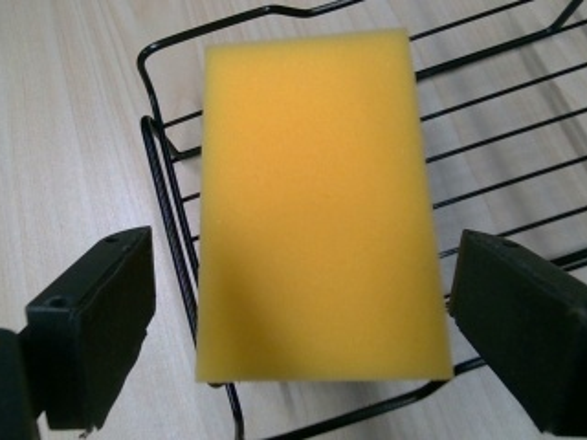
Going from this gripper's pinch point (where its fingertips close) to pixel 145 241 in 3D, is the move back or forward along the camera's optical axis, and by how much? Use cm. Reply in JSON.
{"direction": "back", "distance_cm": 3.7}

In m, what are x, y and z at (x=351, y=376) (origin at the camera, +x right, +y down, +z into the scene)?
(0.015, 0.041, 0.107)

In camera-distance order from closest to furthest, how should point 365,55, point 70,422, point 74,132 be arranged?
point 70,422, point 365,55, point 74,132

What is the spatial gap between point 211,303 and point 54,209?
13.3cm

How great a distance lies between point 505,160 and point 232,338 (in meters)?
0.153

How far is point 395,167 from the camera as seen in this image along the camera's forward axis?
122mm

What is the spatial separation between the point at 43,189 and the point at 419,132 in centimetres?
18.6

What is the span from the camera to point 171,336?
179 millimetres

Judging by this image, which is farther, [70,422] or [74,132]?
[74,132]

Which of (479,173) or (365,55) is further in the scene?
(479,173)

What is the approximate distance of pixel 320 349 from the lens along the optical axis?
0.357 ft

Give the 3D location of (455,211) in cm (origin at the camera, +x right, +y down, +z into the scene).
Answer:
(7.4, -0.4, 18.8)

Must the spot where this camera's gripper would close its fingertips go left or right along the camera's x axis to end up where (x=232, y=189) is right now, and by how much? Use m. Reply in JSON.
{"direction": "left", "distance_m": 0.019}

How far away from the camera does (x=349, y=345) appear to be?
10.9cm

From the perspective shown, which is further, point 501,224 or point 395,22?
point 395,22

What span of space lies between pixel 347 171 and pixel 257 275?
0.041 meters

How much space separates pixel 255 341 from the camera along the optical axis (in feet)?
0.361

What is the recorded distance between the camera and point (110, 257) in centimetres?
6.7

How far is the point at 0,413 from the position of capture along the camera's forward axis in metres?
0.043

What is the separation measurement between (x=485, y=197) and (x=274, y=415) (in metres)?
0.135

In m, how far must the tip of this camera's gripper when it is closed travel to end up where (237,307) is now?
0.025

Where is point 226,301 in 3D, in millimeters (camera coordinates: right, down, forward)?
(-19, 23, 113)

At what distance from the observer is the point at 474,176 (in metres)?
0.191

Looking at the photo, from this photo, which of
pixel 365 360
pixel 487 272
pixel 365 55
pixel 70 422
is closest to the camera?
pixel 70 422

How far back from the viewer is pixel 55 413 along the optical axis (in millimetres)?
58

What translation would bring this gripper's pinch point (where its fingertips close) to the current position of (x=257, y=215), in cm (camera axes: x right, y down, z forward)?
(-1.1, -0.8, 0.7)

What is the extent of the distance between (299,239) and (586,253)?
0.453ft
